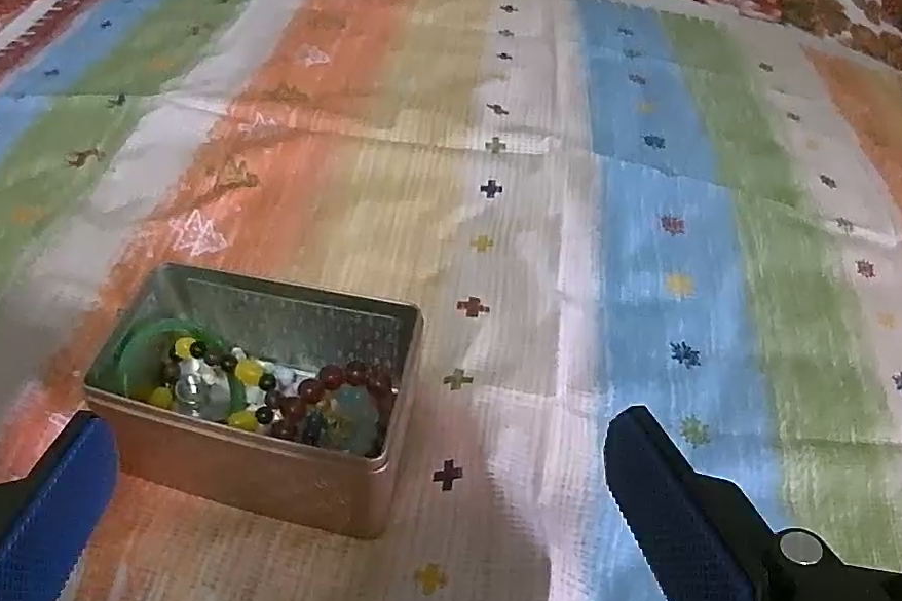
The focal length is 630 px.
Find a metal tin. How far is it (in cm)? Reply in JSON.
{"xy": [284, 323], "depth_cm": 32.4}
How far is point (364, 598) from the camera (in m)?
0.25
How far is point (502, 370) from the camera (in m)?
0.34
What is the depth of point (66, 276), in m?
0.38
